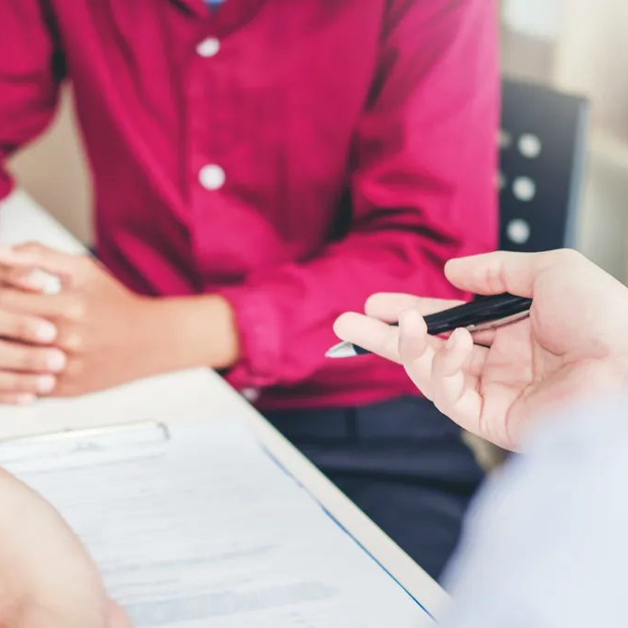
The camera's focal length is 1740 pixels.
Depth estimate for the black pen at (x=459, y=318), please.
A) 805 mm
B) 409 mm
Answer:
A
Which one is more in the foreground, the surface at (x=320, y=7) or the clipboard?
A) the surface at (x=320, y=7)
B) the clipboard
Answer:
B
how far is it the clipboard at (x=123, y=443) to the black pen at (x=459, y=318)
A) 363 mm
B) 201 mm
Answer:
B
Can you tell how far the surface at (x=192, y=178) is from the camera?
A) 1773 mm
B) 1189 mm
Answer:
B
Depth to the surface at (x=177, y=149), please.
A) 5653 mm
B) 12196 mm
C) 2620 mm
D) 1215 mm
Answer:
D
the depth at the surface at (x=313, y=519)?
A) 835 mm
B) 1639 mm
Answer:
A
